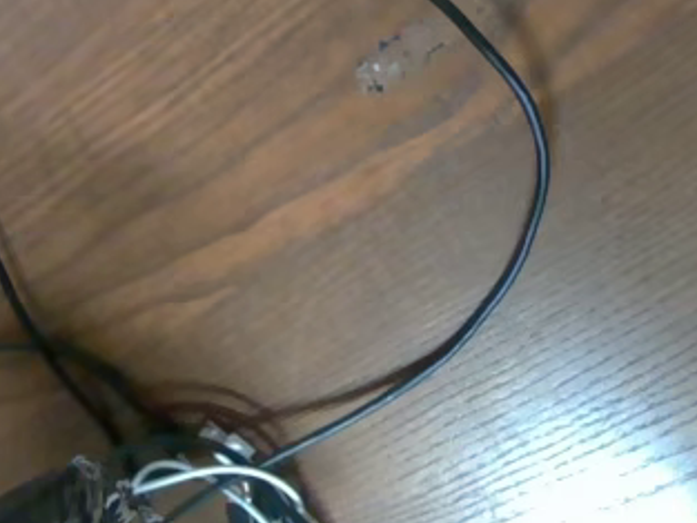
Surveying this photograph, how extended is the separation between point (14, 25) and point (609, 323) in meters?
0.292

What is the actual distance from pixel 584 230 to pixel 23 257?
0.263 metres

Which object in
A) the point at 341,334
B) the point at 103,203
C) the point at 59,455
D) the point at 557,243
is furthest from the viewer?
the point at 59,455

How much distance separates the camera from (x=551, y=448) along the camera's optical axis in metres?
0.290

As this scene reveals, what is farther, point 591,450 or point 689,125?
point 591,450

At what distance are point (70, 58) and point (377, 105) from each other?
145 mm

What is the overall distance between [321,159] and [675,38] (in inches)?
5.74

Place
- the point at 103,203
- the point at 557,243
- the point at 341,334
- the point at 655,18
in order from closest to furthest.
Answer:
the point at 655,18 < the point at 557,243 < the point at 341,334 < the point at 103,203

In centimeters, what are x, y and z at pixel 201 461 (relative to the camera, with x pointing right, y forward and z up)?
(-6.7, 34.8, -9.4)

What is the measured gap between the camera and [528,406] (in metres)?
0.291

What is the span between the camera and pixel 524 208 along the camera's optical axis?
0.279 m

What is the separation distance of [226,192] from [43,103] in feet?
0.321

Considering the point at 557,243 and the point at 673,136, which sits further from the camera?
the point at 557,243

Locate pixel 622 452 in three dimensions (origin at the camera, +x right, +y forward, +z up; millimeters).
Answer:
(111, 280, -78)

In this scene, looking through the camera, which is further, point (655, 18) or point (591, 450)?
point (591, 450)

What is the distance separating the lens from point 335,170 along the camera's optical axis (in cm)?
30.4

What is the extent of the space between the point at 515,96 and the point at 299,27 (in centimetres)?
9.3

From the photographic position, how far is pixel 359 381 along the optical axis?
1.038 ft

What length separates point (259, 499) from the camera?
1.073 ft

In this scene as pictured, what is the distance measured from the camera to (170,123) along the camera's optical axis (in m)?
0.328

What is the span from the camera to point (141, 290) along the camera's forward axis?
1.142 ft

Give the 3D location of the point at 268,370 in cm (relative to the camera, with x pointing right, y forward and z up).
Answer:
(-3.4, 33.2, -4.9)

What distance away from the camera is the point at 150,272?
1.132 feet
